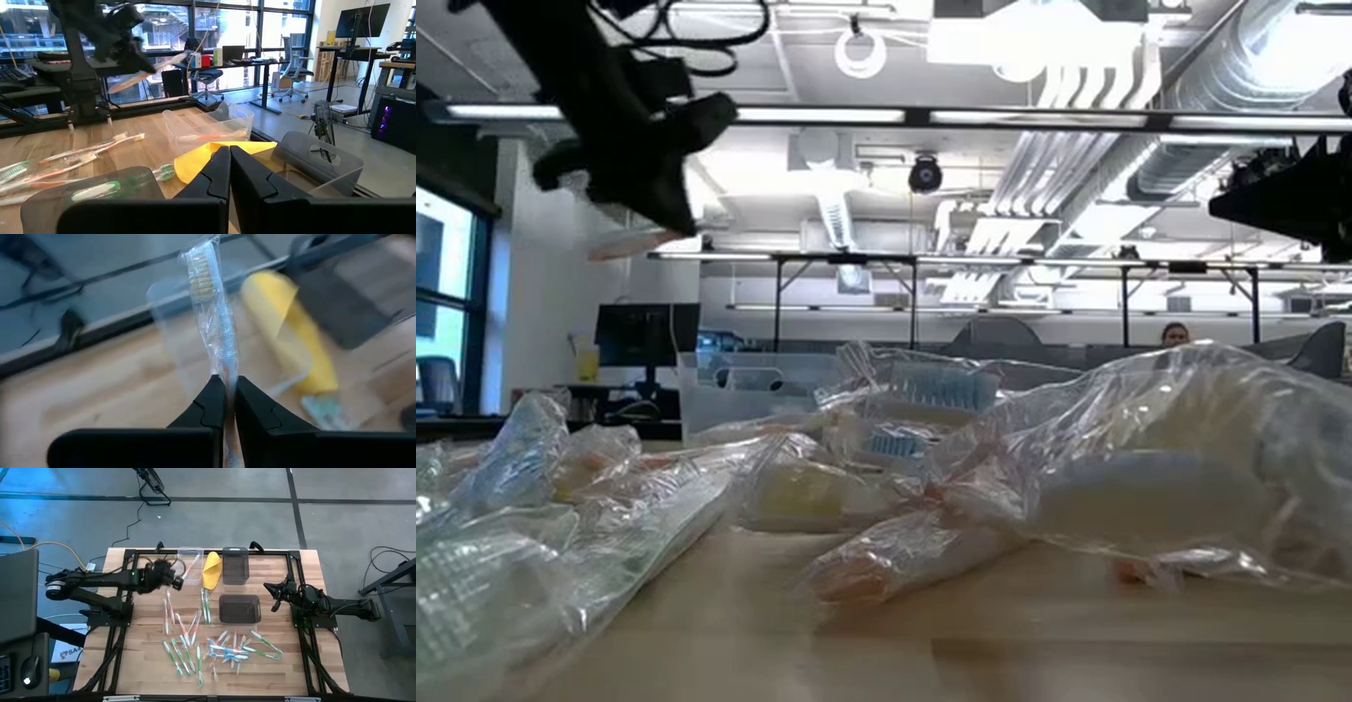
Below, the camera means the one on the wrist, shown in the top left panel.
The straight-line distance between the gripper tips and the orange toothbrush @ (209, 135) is 418mm.
